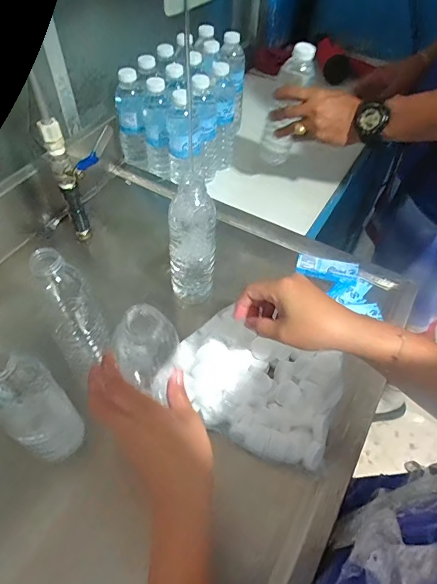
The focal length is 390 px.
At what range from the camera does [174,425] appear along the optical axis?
33.1 centimetres

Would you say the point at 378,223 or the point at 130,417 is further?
the point at 378,223

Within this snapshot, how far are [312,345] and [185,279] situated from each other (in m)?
0.233

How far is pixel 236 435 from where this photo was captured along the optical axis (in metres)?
0.468

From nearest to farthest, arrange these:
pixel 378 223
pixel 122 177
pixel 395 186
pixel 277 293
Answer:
pixel 277 293 → pixel 122 177 → pixel 395 186 → pixel 378 223

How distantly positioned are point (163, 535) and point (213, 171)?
70.4 cm

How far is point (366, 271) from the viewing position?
0.645 metres

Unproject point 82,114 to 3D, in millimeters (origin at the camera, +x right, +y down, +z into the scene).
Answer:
(-243, -317, 704)

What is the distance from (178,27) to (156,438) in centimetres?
80.5

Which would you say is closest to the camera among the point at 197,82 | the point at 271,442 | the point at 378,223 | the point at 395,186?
the point at 271,442

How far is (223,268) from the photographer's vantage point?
64.2 centimetres

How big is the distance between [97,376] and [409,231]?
2.516ft

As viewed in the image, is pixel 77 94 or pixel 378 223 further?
pixel 378 223

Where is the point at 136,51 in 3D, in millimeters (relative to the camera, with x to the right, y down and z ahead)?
(-160, -467, 766)

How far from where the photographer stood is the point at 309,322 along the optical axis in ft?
1.256

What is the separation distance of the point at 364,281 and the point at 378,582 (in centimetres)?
47.4

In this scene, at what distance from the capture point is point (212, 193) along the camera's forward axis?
2.858 ft

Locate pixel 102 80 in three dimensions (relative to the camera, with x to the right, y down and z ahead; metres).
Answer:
(-0.213, -0.388, 0.725)

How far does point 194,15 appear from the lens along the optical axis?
2.831 ft

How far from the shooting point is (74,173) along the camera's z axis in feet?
1.894

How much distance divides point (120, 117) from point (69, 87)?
109mm

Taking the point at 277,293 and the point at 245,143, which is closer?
the point at 277,293

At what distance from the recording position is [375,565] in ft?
0.758
